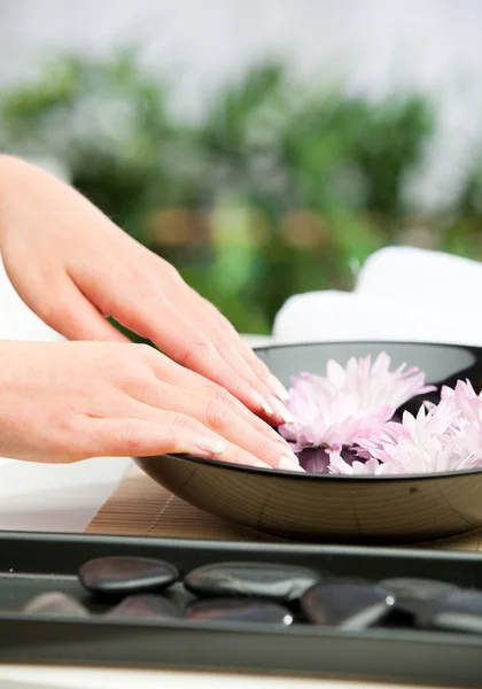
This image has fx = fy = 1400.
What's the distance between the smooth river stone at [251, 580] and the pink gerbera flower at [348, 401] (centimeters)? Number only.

21.7

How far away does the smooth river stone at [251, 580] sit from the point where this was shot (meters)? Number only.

0.633

